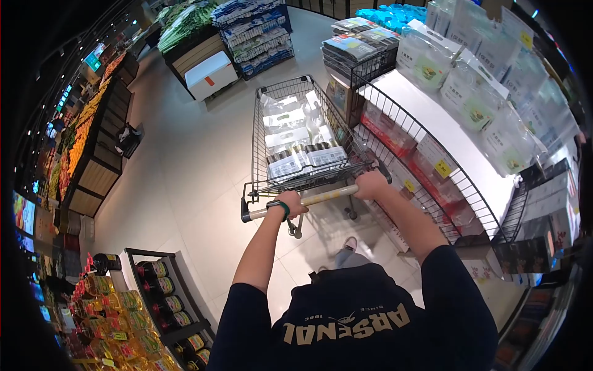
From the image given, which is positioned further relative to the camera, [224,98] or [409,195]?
[224,98]

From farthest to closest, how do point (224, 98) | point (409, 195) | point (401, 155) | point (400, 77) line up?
point (224, 98)
point (409, 195)
point (401, 155)
point (400, 77)

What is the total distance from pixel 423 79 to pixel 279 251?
1483 mm

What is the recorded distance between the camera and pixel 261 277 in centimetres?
36.9

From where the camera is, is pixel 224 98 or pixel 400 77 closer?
pixel 400 77

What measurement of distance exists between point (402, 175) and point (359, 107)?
352 mm

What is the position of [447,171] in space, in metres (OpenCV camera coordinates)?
(0.454, -0.050, 0.475)

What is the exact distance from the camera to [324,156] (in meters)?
0.901

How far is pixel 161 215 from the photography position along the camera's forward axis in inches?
66.03

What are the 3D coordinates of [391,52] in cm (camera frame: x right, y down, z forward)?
(36.3, -55.8, 58.2)

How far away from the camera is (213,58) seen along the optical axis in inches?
66.33

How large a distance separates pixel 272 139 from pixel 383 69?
64.5 centimetres

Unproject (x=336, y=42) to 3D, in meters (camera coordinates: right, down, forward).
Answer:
(0.128, -0.563, 0.575)

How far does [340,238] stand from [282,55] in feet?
7.468

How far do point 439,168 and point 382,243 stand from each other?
3.275 feet

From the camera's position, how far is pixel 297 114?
1012 mm

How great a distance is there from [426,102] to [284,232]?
1.328 m

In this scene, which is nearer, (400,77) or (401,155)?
(400,77)

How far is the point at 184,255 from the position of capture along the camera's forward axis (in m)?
1.464

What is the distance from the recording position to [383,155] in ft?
2.677

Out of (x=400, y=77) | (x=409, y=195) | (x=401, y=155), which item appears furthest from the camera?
(x=409, y=195)

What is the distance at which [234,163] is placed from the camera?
1.604 metres

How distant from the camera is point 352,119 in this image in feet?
2.712
